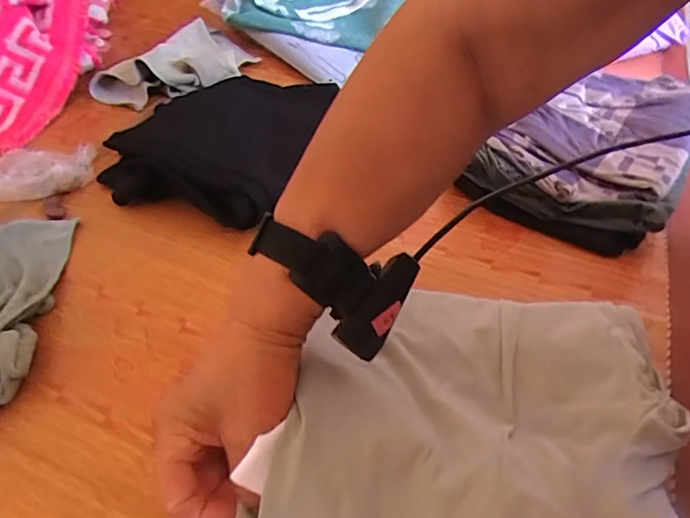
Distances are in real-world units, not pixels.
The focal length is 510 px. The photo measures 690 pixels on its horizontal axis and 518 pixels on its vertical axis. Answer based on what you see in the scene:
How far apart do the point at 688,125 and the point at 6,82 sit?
3.011ft

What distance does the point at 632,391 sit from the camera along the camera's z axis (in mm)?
354

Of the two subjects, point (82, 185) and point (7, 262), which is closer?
point (7, 262)

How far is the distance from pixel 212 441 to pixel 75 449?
19.2 centimetres

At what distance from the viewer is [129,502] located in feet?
1.196

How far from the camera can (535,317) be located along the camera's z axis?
401 millimetres

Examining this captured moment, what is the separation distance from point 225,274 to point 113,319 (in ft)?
0.373

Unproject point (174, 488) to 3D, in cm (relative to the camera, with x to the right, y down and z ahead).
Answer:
(-8.9, 12.0, 26.3)

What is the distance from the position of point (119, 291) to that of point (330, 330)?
0.885ft

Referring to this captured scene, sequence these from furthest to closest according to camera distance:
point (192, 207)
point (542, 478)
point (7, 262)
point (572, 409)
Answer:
point (192, 207) → point (7, 262) → point (572, 409) → point (542, 478)

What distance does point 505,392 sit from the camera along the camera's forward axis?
1.179ft

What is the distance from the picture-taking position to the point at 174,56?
0.805 meters

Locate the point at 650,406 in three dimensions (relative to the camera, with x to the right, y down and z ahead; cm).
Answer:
(20.7, 10.0, 34.5)

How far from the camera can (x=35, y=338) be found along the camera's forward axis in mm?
444

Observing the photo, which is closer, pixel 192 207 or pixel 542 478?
pixel 542 478

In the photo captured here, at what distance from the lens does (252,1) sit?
2.977 feet

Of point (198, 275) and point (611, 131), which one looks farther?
point (611, 131)

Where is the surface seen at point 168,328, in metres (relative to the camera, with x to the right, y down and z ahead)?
(-0.165, 0.065, 0.475)

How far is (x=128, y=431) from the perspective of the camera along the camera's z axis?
1.324 ft

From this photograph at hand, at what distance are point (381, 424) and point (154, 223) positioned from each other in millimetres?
396

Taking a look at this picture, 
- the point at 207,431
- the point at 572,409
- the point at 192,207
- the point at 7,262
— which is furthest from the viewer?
the point at 192,207

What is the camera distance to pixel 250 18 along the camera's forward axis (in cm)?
88.8

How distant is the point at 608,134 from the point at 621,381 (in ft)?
1.173
